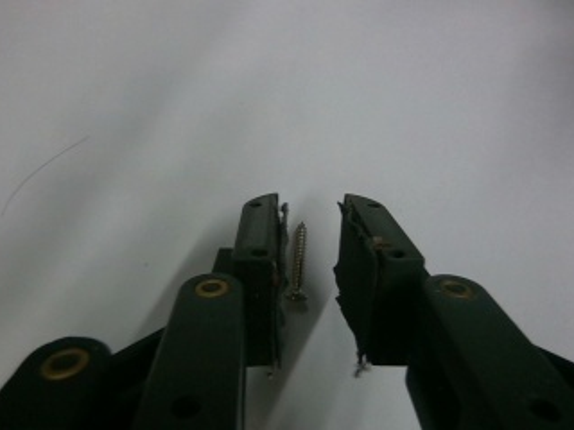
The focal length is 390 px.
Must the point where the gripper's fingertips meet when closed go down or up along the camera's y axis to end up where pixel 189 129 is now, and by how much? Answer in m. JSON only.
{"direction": "up", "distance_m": 0.036}

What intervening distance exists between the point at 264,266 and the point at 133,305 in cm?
5.5

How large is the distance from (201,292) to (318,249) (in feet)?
0.20

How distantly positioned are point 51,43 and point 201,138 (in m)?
0.07

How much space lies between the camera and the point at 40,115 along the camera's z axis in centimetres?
12.4

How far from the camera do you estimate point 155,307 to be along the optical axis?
0.11 metres

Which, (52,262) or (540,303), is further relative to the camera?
(540,303)

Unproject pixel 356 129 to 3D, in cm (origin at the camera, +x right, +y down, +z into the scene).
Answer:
(2.5, -3.1, 14.2)

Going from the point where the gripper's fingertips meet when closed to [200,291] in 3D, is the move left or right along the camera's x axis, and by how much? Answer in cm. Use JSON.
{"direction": "left", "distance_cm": 2.2}

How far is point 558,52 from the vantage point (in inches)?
6.84

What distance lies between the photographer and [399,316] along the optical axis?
7.7cm

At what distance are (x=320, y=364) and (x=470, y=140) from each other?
10.0 cm

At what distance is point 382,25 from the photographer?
162mm

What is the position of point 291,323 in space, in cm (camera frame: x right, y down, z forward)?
(0.1, 3.2, 11.5)

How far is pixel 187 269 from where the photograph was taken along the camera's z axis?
115 millimetres

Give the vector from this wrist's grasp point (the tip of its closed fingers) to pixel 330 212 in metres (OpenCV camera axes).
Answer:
(0.009, -0.008, 0.015)

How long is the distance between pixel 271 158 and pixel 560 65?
0.14m

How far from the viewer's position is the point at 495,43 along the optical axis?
0.17m

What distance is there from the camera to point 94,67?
0.13 meters

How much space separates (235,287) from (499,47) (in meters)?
0.16

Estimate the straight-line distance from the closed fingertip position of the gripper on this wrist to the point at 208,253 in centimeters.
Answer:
3.0

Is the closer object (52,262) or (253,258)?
(253,258)

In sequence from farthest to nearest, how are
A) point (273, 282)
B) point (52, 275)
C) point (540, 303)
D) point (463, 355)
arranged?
point (540, 303), point (52, 275), point (273, 282), point (463, 355)

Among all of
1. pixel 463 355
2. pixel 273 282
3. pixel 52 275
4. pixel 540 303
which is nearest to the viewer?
pixel 463 355

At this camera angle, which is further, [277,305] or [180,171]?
[180,171]

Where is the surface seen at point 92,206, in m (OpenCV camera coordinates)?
(-0.060, -0.002, 0.117)

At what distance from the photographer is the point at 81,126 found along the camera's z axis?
125 mm
